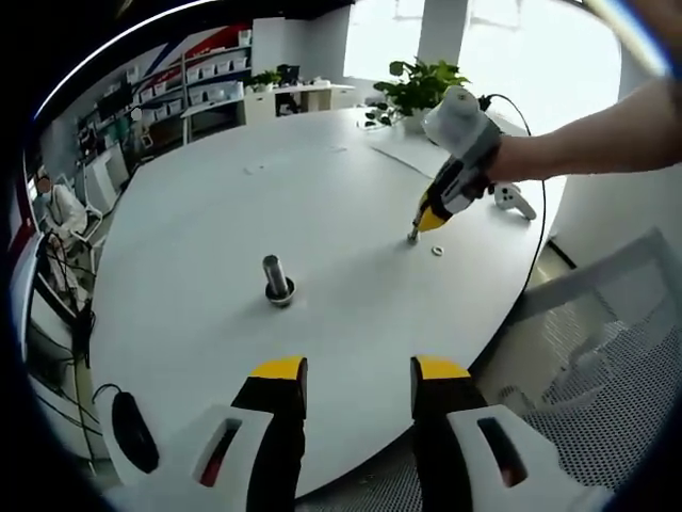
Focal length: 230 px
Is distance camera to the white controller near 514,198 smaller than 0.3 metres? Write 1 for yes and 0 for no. 0
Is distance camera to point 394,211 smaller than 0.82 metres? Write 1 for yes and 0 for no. 1
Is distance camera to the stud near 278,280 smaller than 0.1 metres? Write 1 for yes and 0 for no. 0
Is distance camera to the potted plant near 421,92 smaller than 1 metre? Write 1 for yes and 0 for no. 1
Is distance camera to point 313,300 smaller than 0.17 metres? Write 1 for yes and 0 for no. 0
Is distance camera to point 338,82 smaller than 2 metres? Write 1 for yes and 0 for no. 0
